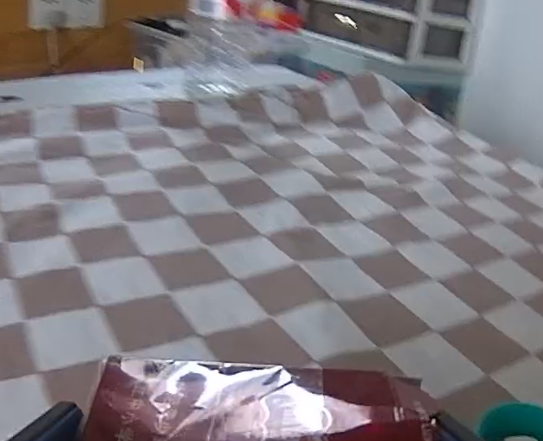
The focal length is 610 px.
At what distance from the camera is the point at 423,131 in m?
0.645

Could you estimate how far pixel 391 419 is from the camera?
0.404 ft

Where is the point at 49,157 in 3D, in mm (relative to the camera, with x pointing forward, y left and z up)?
(456, 175, 52)

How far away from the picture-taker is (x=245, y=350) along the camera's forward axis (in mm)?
273

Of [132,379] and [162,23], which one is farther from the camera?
[162,23]

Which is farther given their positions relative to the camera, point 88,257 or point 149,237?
point 149,237

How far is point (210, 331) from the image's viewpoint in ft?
0.934

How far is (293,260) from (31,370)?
0.171m

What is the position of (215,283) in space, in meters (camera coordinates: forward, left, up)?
(0.324, 0.030, -0.034)

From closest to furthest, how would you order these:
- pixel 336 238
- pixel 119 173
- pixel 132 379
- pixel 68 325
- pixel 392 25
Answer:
pixel 132 379, pixel 68 325, pixel 336 238, pixel 119 173, pixel 392 25

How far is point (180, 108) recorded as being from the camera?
0.570 m

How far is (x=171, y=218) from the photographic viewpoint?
390 millimetres

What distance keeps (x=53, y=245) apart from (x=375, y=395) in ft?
0.851

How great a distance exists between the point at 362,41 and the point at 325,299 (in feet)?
3.321

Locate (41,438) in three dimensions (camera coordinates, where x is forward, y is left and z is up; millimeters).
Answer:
(108, 46, -43)

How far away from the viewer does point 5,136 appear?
1.566 feet

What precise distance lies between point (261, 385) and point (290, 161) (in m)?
0.391

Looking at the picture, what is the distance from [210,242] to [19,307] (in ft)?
0.412

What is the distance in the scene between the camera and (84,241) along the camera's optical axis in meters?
0.348

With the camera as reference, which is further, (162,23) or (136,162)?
(162,23)

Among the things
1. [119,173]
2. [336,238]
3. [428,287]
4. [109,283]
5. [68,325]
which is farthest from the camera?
[119,173]

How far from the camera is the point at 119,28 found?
1372 mm

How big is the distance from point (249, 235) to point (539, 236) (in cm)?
23.2
